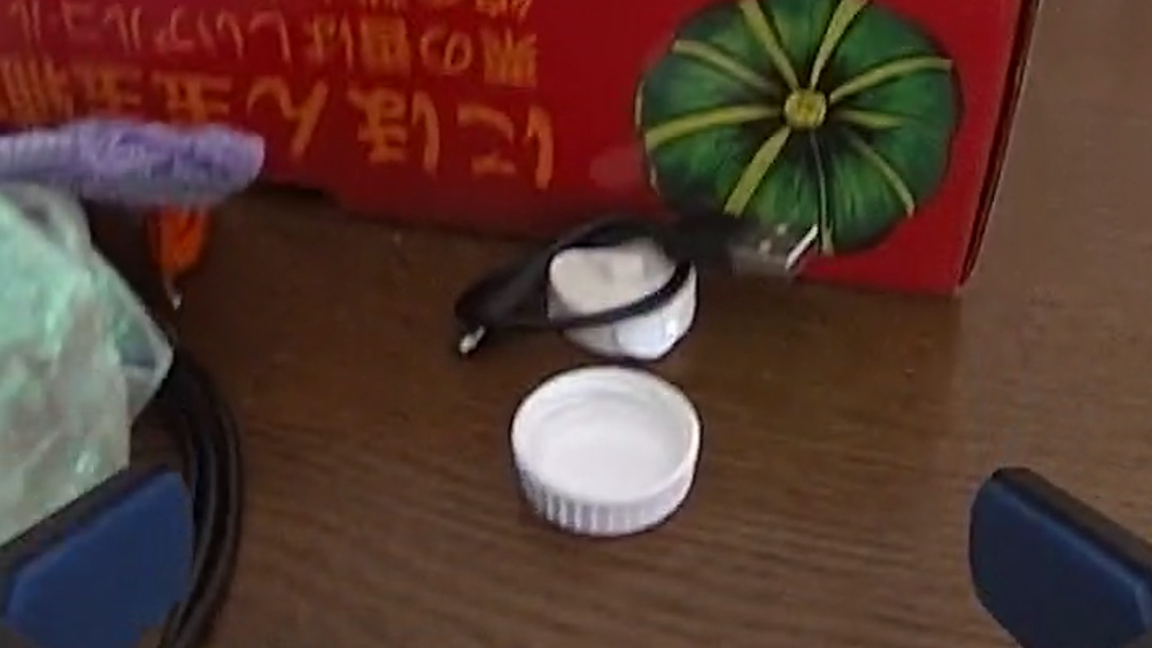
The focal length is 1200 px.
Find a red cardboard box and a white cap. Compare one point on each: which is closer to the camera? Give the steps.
Red cardboard box: pixel (422, 71), depth ≈ 23.3 cm
White cap: pixel (601, 442), depth ≈ 19.8 cm
Depths: 19.8 < 23.3
Closer: white cap
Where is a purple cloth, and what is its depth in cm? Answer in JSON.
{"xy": [100, 158], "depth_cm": 18.3}
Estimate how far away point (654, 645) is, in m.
0.172
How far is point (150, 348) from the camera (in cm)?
18.6
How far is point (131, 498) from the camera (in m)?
0.110
